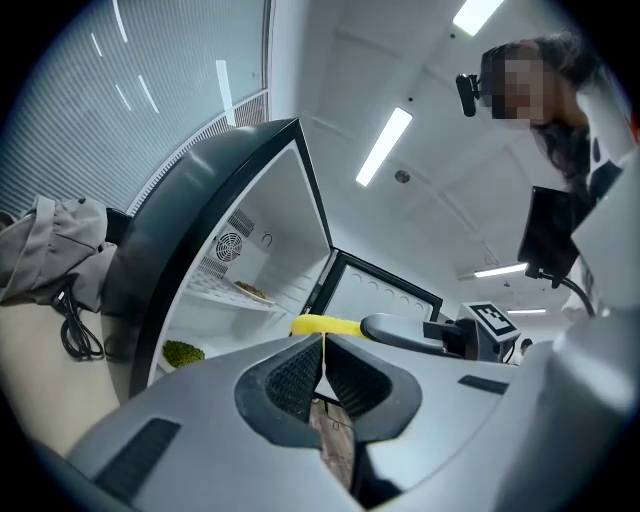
Taking the corn at column 325, row 325 as the closer one, how much farther is pixel column 364, row 202? Reply in plain English.

Depth difference is 259.1 centimetres.

Find the depth of pixel column 180, row 244. Reply in plain English.

Approximately 10.2 centimetres.

Depth of pixel column 321, row 149 from the viewer? Reply in plain English.

I'd say 213.8 centimetres.

Camera distance of pixel column 403, row 264? Reply in plain English.

Somewhere near 289.3 centimetres.

Which is the far one, pixel column 404, row 246 or pixel column 203, row 178? Reply in plain English.

Pixel column 404, row 246 lies farther out.

From the camera's point of view, is pixel column 195, row 193 more than 6 centimetres away? Answer yes or no.

yes

dist pixel column 404, row 246 to the corn at column 325, row 325? Reply in plain English.

Around 326.0 centimetres.

